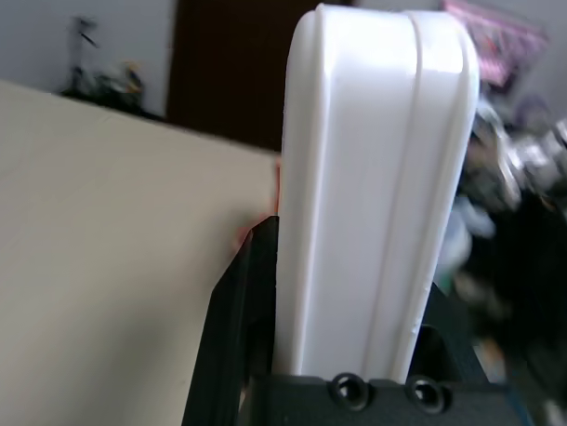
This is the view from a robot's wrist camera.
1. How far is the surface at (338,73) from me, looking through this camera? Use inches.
2.2 inches
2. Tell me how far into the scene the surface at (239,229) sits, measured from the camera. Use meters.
0.532 meters
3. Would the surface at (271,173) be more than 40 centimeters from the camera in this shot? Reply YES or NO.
YES
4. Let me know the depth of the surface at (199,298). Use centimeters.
42.4 centimeters
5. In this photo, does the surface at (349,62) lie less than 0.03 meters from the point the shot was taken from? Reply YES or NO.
NO
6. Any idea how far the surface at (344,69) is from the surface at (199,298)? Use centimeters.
40.3 centimeters
